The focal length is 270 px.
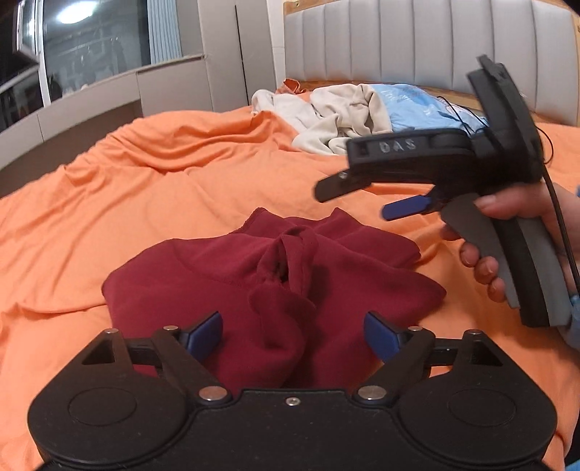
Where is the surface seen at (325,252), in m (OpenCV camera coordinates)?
(0.024, 0.002, 0.213)

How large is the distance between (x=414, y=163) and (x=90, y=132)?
1.869 meters

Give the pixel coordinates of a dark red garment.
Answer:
(276, 276)

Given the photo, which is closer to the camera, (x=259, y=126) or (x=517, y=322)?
(x=517, y=322)

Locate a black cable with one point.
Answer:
[456,115]

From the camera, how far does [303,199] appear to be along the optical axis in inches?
15.97

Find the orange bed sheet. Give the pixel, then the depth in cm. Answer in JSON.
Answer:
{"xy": [145, 189], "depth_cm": 58.6}

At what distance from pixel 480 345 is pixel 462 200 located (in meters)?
0.125

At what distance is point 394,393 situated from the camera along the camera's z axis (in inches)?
2.33

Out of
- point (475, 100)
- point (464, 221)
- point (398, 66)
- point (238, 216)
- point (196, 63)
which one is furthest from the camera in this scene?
point (196, 63)

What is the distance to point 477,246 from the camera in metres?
0.160

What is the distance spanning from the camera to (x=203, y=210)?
0.437 meters

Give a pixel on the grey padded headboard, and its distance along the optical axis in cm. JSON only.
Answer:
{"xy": [416, 40], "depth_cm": 70.3}

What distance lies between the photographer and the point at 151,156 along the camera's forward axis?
67.6 centimetres

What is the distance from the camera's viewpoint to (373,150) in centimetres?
14.8

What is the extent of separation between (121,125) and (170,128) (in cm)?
111.1

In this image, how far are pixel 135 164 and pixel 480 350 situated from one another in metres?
0.840

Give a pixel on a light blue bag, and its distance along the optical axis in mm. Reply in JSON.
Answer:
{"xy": [423, 105], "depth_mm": 554}

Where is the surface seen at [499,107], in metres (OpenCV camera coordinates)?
(0.127, -0.088, 0.113)

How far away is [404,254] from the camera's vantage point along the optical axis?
0.265 meters

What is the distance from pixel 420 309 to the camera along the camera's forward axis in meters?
0.188

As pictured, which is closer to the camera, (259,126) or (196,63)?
(259,126)
